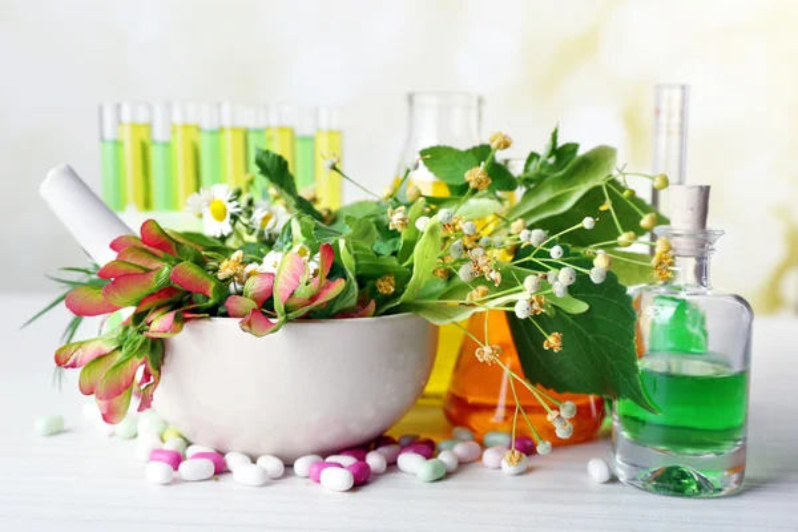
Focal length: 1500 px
Comparing how far the glass flask at (422,134) and the white ceramic mortar bowl are from the camera, the nearer is the white ceramic mortar bowl.
The distance from the camera to the glass bottle at (688,371) comes out to 63.8 cm.
The picture puts the green leaf at (585,345) at a depth of 65.6 cm.
